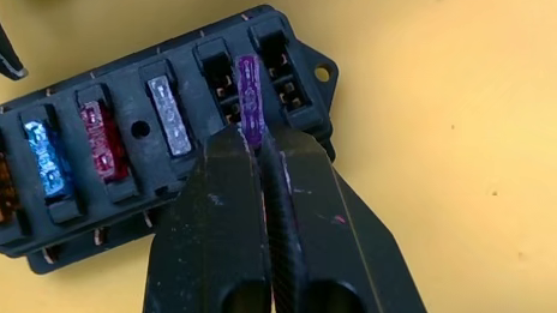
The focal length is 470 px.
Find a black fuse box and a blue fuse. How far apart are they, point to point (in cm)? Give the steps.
Black fuse box: pixel (100, 194), depth ≈ 11.7 cm
Blue fuse: pixel (52, 166), depth ≈ 11.2 cm
Offset across the image ≈ 1.3 cm
Depth offset = 11.7 - 11.2 = 0.5 cm
Total distance = sqrt(offset across the image^2 + depth offset^2) = sqrt(1.3^2 + 0.5^2) = 1.4 cm
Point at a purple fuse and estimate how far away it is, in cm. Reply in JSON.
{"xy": [250, 84], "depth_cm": 11.0}
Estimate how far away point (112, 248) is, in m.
0.139
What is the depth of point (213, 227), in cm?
6.5
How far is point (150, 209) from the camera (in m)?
0.128
